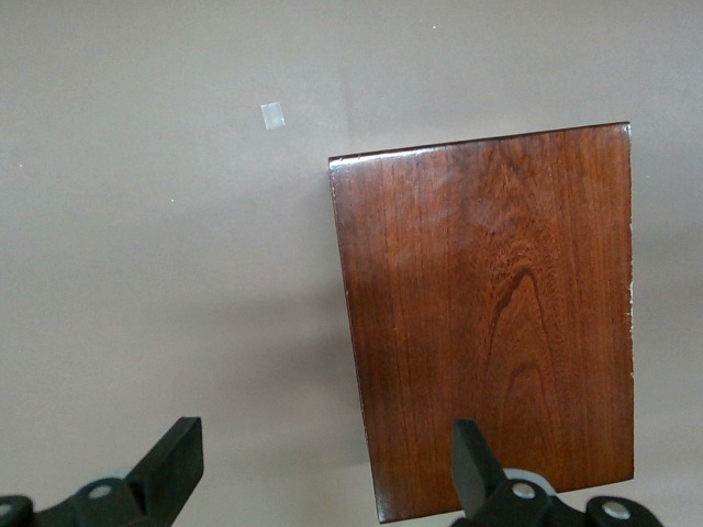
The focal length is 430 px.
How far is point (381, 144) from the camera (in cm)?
54.5
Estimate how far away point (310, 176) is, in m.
0.55
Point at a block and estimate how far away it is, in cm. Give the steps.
Position in the image: (487, 247)
Edge pixels: (353, 340), (631, 304)
Size in pixels = √((631 - 353)² + (340 - 304)²) = 280 px
Real size ≈ 25.3 cm
Distance = focal length · real size / size in pixels = 430 · 25.3 / 280 = 38.9 cm
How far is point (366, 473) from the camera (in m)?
0.62
